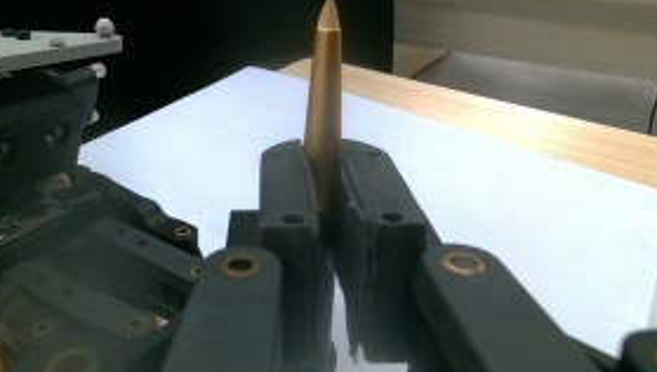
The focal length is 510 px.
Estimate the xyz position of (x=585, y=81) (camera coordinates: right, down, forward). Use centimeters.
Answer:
(82.3, -34.2, 172.2)

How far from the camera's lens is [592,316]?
0.286 metres

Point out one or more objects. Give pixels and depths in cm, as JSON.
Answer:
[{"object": "pen", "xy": [323, 93], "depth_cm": 9.9}]

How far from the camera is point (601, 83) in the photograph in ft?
5.500

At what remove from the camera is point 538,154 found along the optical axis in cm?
41.7

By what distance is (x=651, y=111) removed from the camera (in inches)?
58.93

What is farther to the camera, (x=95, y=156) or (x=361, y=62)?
(x=361, y=62)

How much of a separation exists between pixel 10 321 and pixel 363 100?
0.446m

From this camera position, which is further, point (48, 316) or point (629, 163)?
point (629, 163)

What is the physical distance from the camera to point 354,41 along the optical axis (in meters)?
1.459

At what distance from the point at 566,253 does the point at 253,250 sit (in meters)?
0.295

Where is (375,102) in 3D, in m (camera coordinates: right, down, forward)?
(0.047, -0.086, 0.525)

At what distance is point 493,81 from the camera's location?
1.953 metres

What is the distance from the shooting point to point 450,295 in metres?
0.067

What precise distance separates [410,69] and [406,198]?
82.99 inches

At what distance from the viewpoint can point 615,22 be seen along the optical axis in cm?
138.7

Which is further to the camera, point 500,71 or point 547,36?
point 500,71

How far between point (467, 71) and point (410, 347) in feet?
6.884
